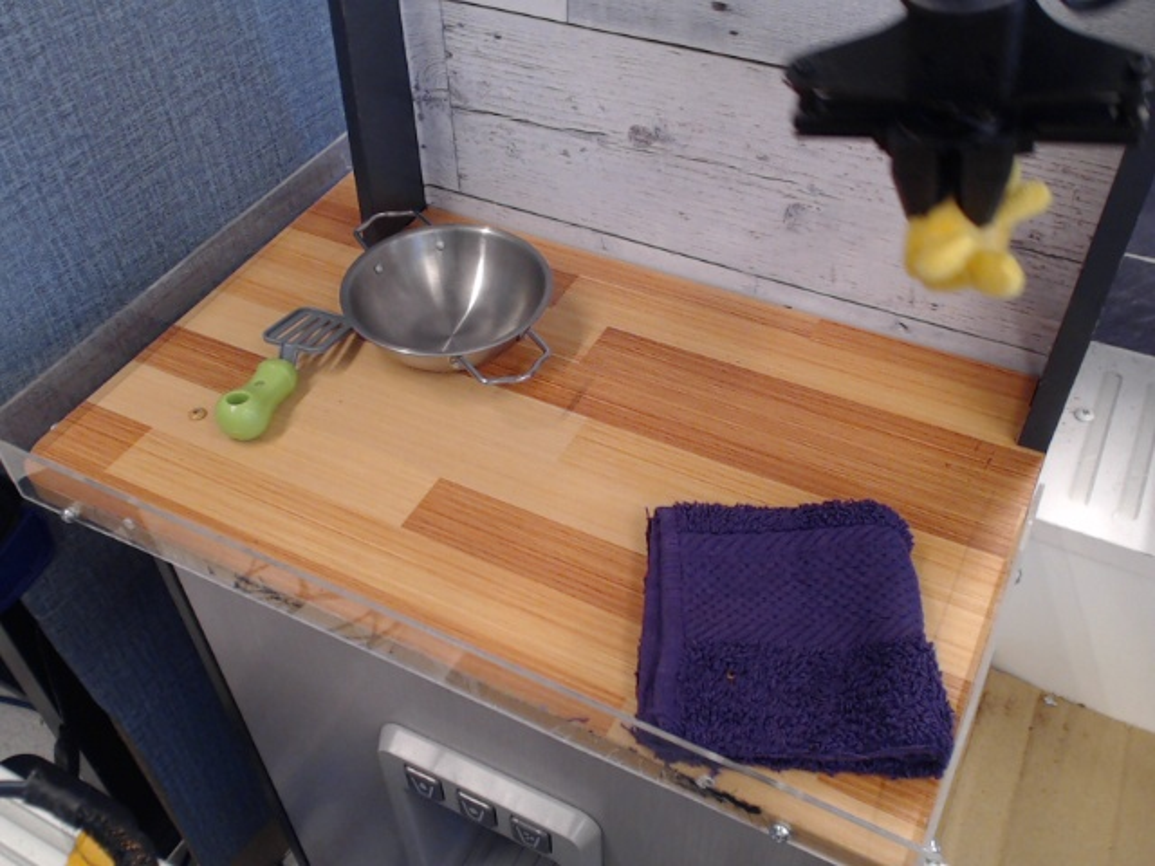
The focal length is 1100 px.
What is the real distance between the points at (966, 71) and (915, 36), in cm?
1.9
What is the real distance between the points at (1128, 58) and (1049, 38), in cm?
2.2
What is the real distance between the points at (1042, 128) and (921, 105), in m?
0.039
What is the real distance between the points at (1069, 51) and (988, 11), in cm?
5.2
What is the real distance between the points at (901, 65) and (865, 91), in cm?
1.3
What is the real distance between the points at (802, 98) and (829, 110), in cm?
1.0
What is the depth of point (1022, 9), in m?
0.324
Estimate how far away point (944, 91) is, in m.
0.317
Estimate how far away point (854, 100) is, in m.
0.350
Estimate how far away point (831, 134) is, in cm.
35.7
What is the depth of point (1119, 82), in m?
0.305
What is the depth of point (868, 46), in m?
0.335
